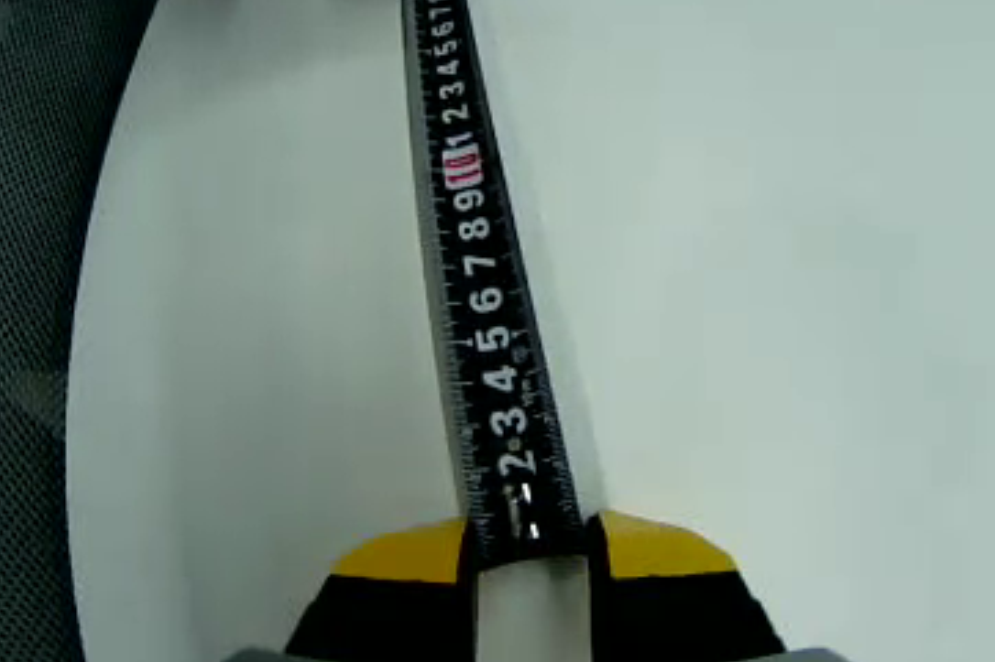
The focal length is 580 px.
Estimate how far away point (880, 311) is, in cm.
14.4
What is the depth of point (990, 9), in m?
0.198
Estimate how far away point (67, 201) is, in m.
0.201
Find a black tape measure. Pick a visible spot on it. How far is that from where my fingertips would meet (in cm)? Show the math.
Where the fingertips would meet: at (555, 511), depth ~ 12.5 cm
Black tape measure: at (507, 438), depth ~ 12.4 cm
Forward = object depth - fingertip depth = 12.4 - 12.5 = -0.1 cm
Right of the fingertips ~ -1.1 cm
Down from the fingertips ~ -1.9 cm
Distance = sqrt(forward**2 + right**2 + down**2) = sqrt((-0.1)**2 + (-1.1)**2 + (-1.9)**2) = 2.2 cm
